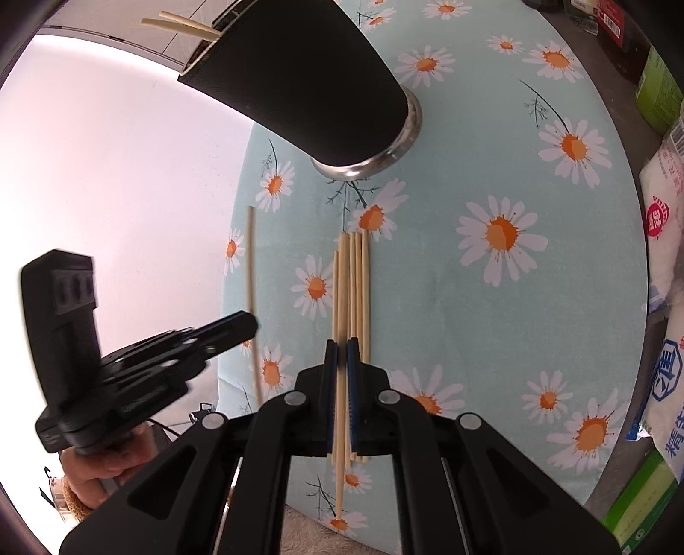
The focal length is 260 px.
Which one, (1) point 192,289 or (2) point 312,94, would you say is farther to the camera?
(1) point 192,289

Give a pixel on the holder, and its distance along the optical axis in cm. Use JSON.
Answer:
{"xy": [307, 77], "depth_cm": 11.3}

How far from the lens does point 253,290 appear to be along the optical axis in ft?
0.908

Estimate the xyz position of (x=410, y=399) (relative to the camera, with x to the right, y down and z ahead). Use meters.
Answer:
(0.023, 0.038, 0.078)

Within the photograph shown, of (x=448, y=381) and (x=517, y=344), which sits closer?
(x=517, y=344)

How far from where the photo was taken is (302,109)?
13.6 centimetres

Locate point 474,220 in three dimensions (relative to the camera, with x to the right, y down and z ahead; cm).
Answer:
(9.1, -4.2, 15.9)

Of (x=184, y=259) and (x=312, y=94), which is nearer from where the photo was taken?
(x=312, y=94)

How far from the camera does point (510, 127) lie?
0.462 feet

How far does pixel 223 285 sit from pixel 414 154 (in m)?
0.265

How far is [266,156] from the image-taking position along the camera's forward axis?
0.952 feet

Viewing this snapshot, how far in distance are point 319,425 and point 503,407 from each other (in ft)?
0.449

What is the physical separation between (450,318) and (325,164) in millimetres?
167

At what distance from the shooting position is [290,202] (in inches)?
10.07

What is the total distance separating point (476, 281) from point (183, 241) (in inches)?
55.48

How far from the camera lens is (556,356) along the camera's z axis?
0.392ft

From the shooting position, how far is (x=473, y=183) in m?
0.159

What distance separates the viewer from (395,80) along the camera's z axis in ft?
0.521
